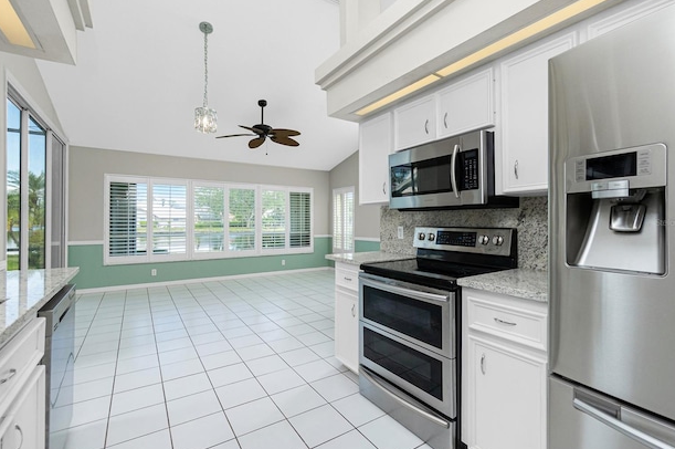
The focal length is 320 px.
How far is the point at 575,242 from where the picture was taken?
1.13 meters

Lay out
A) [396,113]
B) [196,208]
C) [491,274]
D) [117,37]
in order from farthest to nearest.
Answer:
[196,208], [117,37], [396,113], [491,274]

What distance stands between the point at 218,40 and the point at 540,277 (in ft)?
13.2

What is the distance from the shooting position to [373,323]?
2.22 m

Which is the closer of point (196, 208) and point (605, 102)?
point (605, 102)

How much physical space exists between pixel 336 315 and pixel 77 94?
4.54m

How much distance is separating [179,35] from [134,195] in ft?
10.8

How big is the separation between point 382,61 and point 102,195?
5.55m

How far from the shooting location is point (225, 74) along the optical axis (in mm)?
4298

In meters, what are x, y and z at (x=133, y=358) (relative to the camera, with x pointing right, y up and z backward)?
(-1.85, -1.22, -2.96)

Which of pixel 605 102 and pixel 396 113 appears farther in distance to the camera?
pixel 396 113

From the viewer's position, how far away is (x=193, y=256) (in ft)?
20.8

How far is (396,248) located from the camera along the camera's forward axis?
2.96 meters

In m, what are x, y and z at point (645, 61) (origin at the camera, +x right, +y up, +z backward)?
(0.91, 0.48, -0.94)

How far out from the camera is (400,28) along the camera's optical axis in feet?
6.53

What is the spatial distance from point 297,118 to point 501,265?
4.36m

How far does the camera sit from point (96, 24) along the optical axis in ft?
11.3

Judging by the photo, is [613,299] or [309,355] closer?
[613,299]

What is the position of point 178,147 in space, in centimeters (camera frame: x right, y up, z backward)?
(-289, 139, -589)

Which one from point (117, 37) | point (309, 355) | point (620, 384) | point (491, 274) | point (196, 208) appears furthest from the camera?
point (196, 208)

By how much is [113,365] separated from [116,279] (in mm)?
3485

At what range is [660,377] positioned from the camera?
912 millimetres

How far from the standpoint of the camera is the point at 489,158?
1.87 meters
